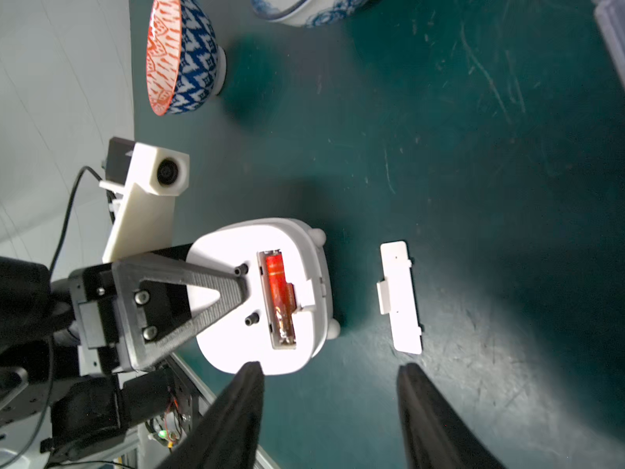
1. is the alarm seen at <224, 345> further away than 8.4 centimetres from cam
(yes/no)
Yes
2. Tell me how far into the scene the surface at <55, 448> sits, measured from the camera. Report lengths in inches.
12.3 inches
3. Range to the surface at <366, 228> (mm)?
167 millimetres
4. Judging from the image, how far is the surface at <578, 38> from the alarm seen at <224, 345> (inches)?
8.9 inches
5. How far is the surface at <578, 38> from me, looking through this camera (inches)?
3.8 inches
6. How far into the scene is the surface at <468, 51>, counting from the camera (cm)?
12.4 centimetres
